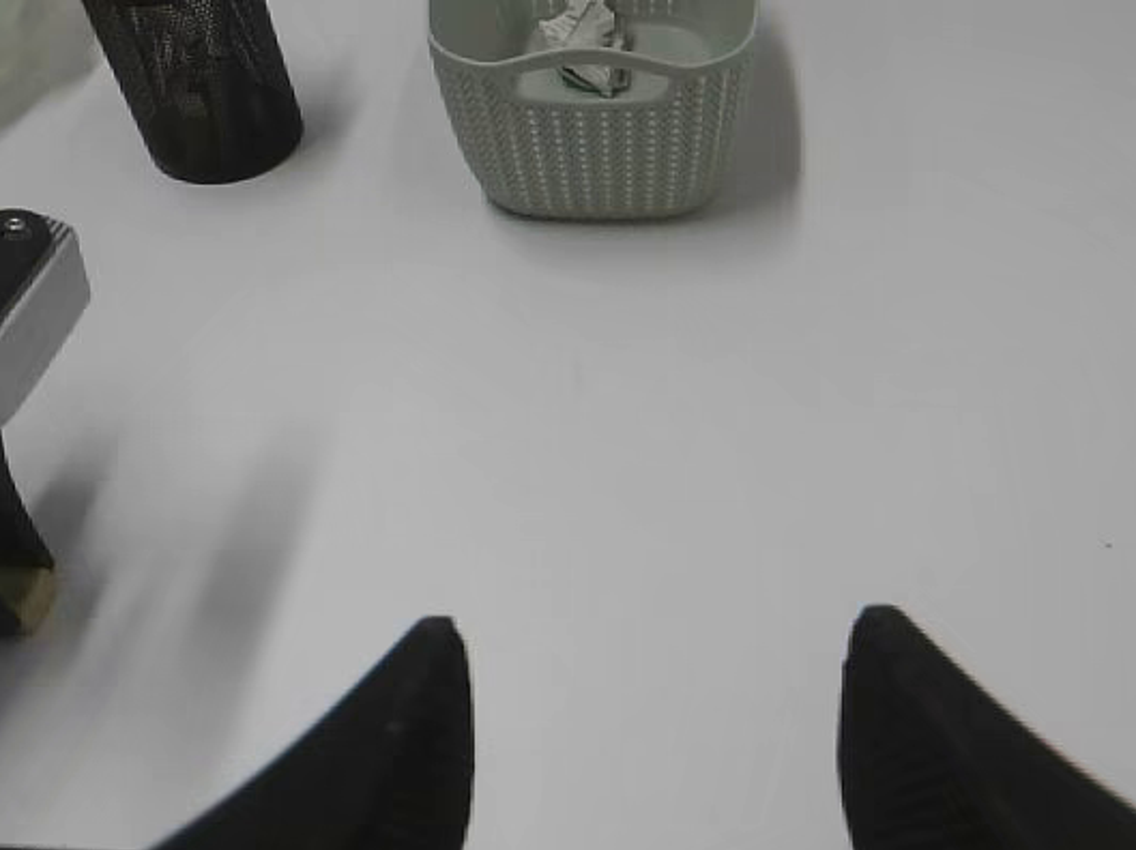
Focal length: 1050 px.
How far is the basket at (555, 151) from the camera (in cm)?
46.4
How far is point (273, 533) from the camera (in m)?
0.401
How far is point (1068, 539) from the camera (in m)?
0.401
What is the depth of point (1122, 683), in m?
0.366
